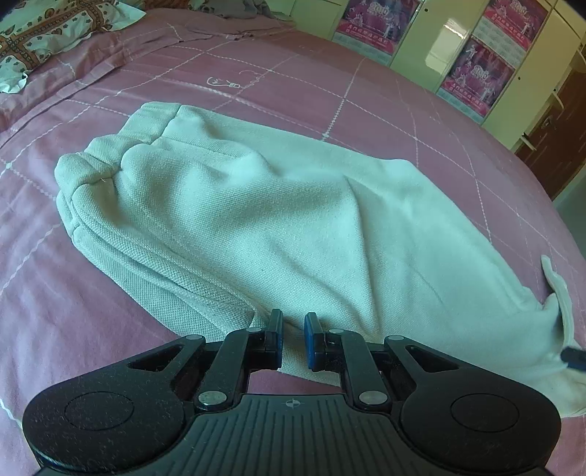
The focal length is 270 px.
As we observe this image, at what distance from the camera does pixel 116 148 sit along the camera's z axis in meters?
0.168

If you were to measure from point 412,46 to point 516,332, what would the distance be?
1808 millimetres

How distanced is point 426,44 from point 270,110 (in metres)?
1.660

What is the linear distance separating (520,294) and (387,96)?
54.6 cm

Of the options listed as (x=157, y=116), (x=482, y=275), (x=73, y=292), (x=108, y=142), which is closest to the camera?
(x=73, y=292)

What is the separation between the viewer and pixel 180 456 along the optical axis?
40 millimetres

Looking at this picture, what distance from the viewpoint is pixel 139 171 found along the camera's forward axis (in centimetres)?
17.0

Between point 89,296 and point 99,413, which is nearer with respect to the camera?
point 99,413

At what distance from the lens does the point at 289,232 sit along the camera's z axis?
21.5 centimetres

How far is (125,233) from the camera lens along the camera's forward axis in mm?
143

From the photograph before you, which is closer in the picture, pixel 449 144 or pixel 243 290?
pixel 243 290

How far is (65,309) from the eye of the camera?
0.425 ft

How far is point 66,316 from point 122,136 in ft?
0.475

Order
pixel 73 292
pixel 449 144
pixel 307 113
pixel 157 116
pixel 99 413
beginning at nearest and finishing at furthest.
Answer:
1. pixel 99 413
2. pixel 73 292
3. pixel 157 116
4. pixel 307 113
5. pixel 449 144

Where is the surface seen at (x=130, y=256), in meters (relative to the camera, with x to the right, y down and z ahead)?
(-0.090, 0.002, 0.137)

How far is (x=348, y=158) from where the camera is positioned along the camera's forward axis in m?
0.304

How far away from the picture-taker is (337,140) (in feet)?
1.223

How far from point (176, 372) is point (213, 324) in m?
0.083

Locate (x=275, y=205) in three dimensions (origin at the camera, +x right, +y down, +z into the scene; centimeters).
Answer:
(-1.2, -3.8, 21.2)

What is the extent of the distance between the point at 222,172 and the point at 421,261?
0.672 ft

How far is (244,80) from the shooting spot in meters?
0.409

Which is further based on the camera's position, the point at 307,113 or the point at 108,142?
the point at 307,113

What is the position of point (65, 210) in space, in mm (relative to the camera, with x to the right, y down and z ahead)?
(-172, -33, 156)
